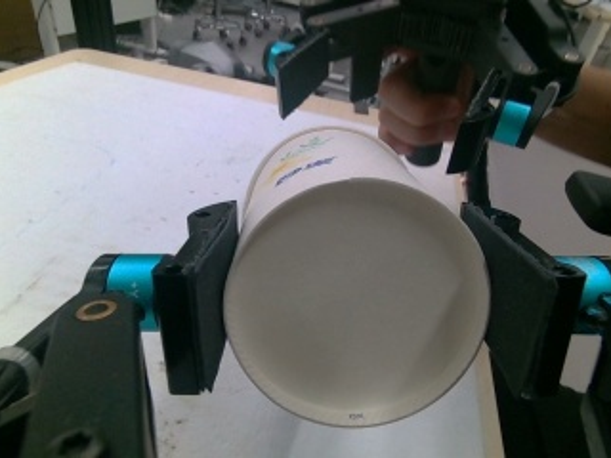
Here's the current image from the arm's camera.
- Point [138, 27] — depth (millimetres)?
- approx. 2614 mm
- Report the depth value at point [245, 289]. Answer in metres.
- approx. 0.083 m
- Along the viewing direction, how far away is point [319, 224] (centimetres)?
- approx. 8.1 cm
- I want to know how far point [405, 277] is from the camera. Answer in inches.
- approx. 3.3 in
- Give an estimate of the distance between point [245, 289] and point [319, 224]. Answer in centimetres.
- approx. 2.0 cm
